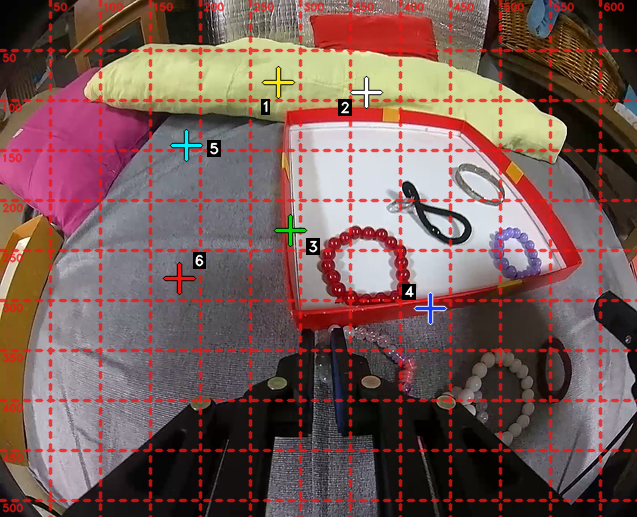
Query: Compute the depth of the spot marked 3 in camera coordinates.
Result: Estimated at 17 cm.
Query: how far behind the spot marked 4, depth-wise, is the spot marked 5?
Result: Approximately 14 cm.
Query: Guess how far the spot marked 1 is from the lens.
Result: Roughly 24 cm from the viewpoint.
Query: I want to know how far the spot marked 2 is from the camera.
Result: 26 cm, roughly.
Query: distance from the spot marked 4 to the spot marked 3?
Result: Somewhere around 11 cm.
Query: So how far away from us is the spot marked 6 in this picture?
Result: The camera is 16 cm from the spot marked 6.
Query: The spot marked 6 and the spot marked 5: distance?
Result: ~23 cm
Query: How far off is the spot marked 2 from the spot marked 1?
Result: ~12 cm
